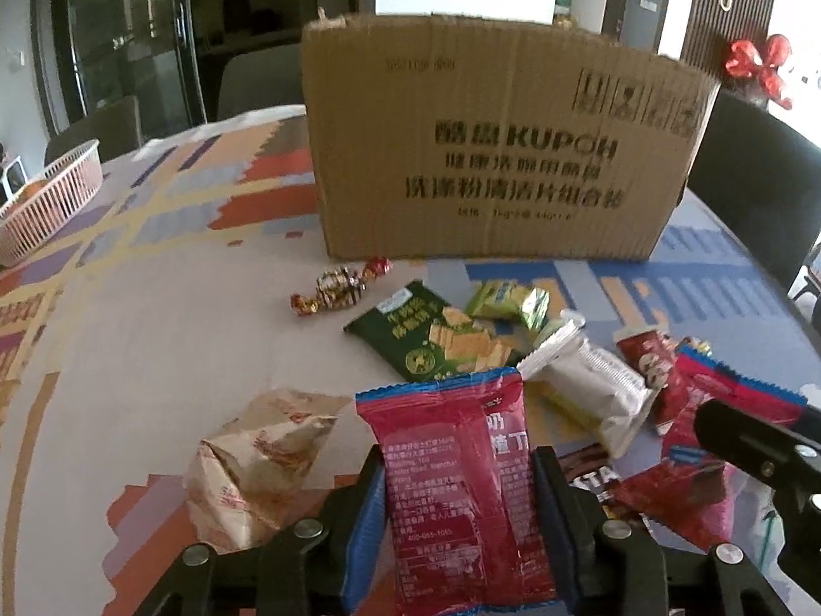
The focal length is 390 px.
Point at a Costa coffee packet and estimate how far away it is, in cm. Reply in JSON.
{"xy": [584, 379], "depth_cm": 16.7}
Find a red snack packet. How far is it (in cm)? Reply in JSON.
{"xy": [453, 442], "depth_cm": 11.3}
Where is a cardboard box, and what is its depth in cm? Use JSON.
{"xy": [460, 135], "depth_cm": 17.9}
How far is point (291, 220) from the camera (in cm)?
27.5
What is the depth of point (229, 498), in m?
0.114
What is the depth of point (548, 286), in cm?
24.0
